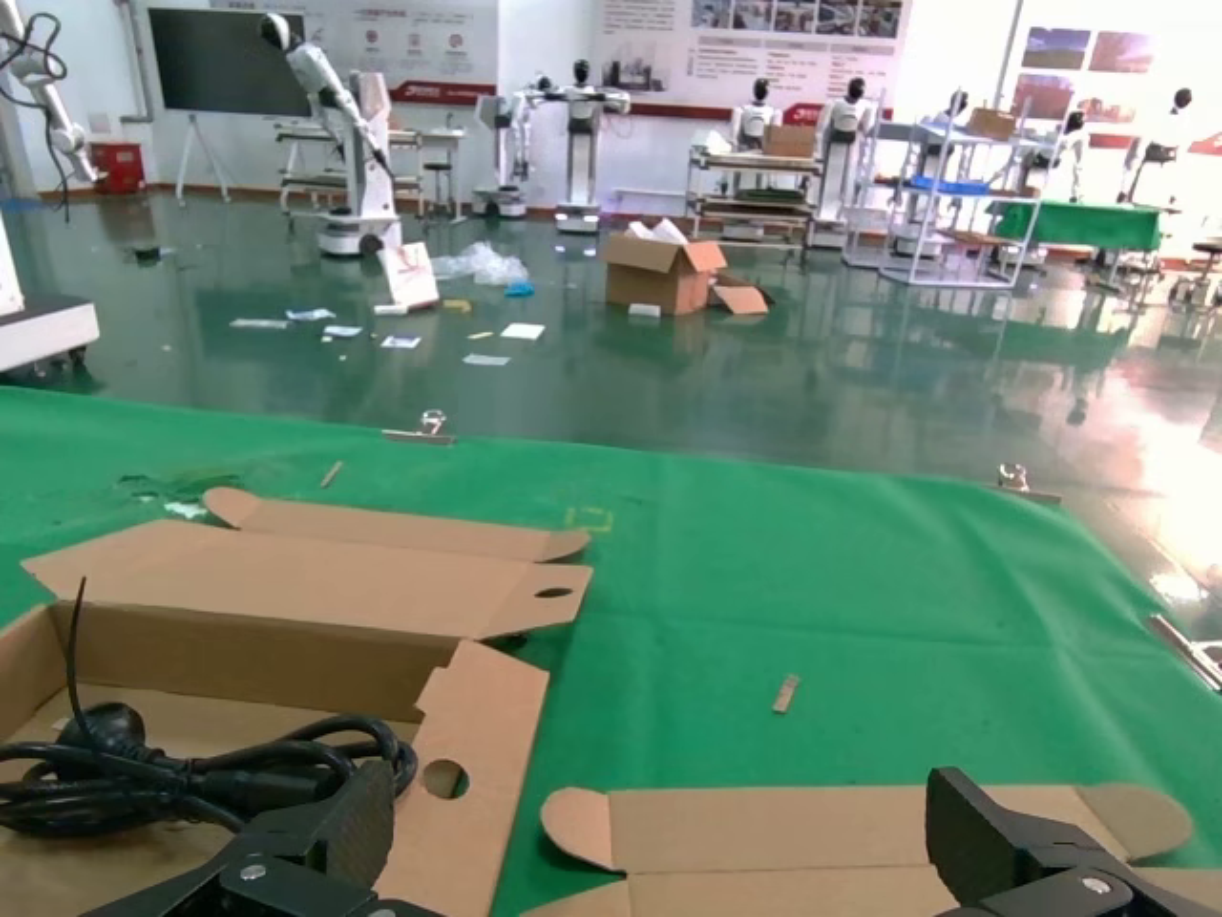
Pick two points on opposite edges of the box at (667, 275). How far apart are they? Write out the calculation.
Actual span: about 55.1 cm
Endpoints: (607, 270), (708, 279)
Span in pixels = sqrt((708 - 607)^2 + (279 - 270)^2) = 101 px
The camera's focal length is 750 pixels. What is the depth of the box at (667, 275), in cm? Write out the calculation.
Depth = focal length * actual span / span in pixels = 750 * 55.1 / 101 = 409.2 cm
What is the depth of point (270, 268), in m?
4.230
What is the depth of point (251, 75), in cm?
513.0
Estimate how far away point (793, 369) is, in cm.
337.6
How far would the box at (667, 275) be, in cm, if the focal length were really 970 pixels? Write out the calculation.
Depth = focal length * actual span / span in pixels = 970 * 55.1 / 101 = 529.2 cm
